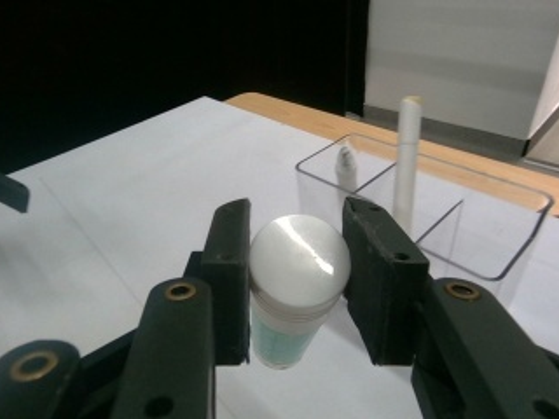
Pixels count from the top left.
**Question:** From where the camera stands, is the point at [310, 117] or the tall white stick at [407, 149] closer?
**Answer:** The tall white stick at [407, 149].

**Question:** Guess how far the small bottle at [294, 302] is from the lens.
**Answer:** 88 millimetres.

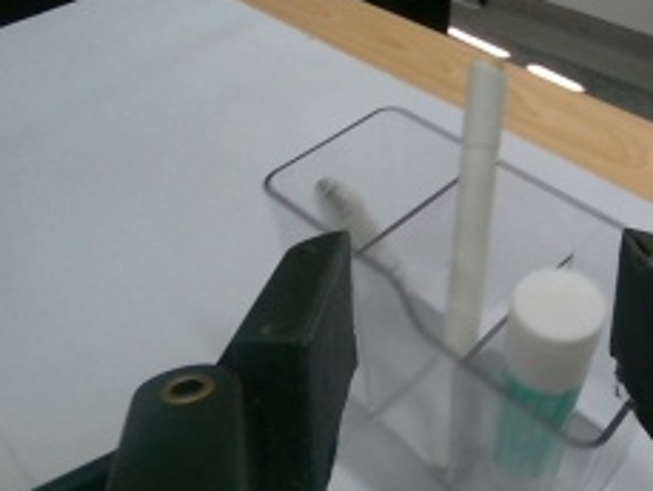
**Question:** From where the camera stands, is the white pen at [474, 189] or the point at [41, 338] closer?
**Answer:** The white pen at [474, 189].

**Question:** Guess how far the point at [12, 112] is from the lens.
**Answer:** 445 millimetres.

